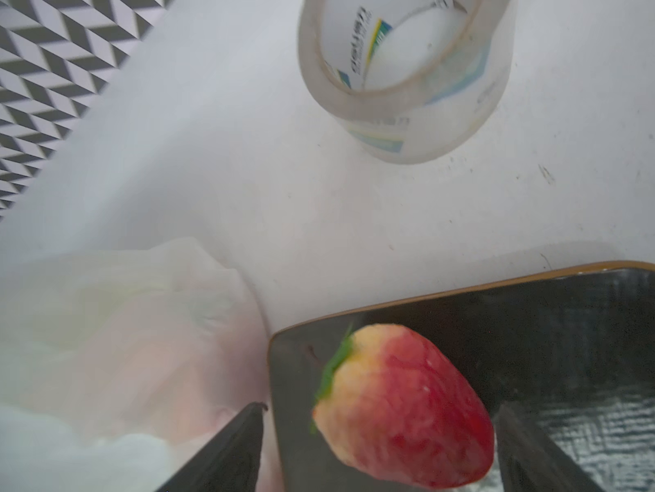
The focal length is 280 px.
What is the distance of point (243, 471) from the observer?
8.4cm

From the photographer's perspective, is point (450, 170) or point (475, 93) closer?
point (475, 93)

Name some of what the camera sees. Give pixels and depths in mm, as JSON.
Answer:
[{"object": "dark tray", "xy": [570, 332], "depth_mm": 101}, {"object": "strawberry", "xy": [414, 383], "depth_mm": 95}]

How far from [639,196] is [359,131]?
0.124 meters

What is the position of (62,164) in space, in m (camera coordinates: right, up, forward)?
(-0.339, 0.099, 0.398)

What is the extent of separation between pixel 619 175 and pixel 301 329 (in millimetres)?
167

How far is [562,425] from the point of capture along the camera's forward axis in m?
0.100

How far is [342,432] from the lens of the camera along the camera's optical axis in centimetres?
10.1

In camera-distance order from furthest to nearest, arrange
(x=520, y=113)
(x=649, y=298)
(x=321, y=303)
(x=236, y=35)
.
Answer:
(x=236, y=35) > (x=321, y=303) > (x=520, y=113) > (x=649, y=298)

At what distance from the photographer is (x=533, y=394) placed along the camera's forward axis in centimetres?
10.6

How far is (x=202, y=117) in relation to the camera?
0.255m

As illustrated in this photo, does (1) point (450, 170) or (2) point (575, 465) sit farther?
(1) point (450, 170)

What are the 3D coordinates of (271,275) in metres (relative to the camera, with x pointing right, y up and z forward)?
(-0.039, -0.020, 0.204)

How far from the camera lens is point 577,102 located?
115 mm

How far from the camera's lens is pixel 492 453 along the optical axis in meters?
0.088

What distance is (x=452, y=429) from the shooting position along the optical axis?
0.089 m

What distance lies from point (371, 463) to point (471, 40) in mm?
150

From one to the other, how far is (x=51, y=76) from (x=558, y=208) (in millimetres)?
524
